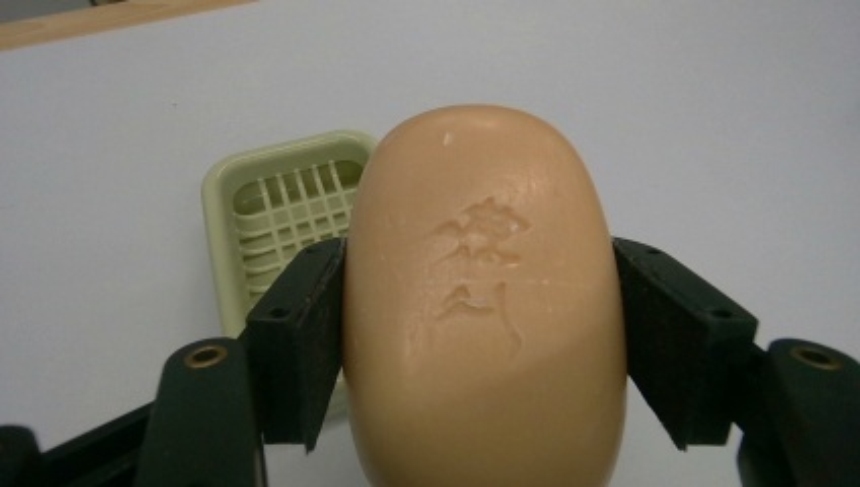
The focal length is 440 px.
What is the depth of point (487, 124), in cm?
8.8
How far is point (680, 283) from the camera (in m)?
0.08
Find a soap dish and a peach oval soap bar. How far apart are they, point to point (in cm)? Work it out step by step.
Soap dish: at (278, 189), depth ≈ 21.3 cm
Peach oval soap bar: at (485, 368), depth ≈ 7.2 cm
Offset in the image plane ≈ 9.5 cm
Depth offset = 21.3 − 7.2 = 14.1 cm
Distance = √(offset in the image plane² + depth offset²) = √(9.5² + 14.1²) = 17.0 cm
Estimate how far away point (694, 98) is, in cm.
29.8
